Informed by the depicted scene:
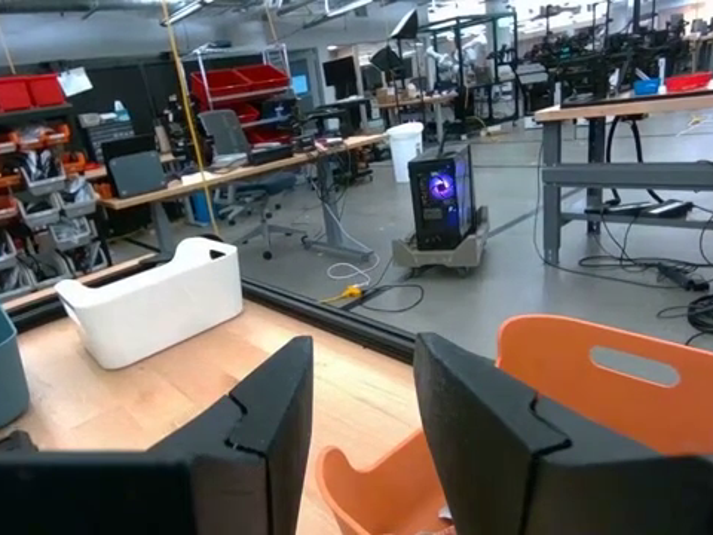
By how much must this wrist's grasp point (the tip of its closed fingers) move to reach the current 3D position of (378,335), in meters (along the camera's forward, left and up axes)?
(0.368, -0.019, -0.047)

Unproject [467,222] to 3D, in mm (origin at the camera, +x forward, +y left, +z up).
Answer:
(2877, -639, 264)

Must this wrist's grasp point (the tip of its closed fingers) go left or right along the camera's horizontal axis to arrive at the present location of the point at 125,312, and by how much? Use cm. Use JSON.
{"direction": "left", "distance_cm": 24.6}

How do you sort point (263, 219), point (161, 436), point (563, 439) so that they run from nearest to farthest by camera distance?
1. point (563, 439)
2. point (161, 436)
3. point (263, 219)

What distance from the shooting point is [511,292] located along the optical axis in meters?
2.52

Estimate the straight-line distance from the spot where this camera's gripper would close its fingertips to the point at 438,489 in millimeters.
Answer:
218

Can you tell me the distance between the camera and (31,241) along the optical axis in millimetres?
2534

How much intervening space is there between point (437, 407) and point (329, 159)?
3.17m

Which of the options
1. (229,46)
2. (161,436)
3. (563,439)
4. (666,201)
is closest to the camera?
(563,439)

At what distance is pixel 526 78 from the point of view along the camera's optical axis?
16.225 feet

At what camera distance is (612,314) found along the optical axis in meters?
2.16

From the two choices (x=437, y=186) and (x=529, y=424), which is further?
(x=437, y=186)

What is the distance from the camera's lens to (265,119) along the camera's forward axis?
5072 millimetres

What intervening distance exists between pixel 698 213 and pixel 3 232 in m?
3.49

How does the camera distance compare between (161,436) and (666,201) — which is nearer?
(161,436)

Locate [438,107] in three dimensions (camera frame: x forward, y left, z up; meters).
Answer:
(5.036, -0.834, 1.642)

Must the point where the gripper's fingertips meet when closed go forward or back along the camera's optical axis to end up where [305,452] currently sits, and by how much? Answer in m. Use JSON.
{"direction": "back", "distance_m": 0.022}

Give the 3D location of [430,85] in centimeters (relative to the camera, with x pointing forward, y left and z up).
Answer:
(506.4, -74.9, 188.5)

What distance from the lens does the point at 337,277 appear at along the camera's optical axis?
3.04 m

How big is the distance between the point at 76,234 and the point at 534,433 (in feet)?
9.44

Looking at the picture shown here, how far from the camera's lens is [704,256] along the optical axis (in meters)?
2.48

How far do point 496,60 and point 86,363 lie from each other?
526.3 cm

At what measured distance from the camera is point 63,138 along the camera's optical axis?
2.41 metres

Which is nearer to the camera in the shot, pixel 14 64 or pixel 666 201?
pixel 666 201

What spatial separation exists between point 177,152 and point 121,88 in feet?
5.73

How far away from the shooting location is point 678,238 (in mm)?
2761

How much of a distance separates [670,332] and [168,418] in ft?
6.89
